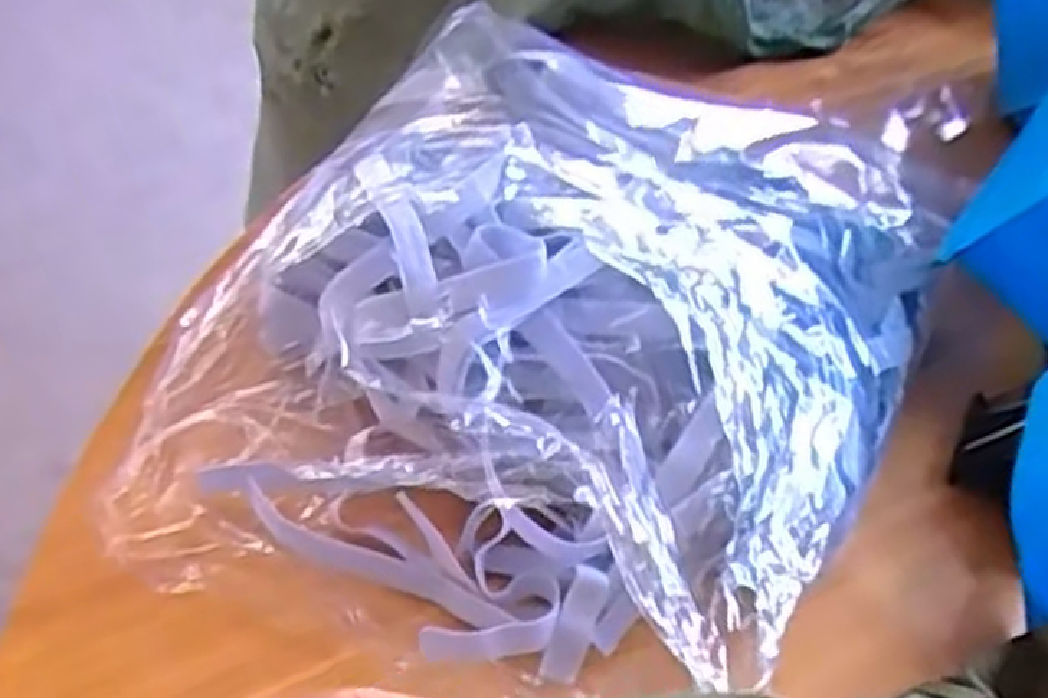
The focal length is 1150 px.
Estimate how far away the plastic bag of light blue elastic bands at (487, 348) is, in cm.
45.4
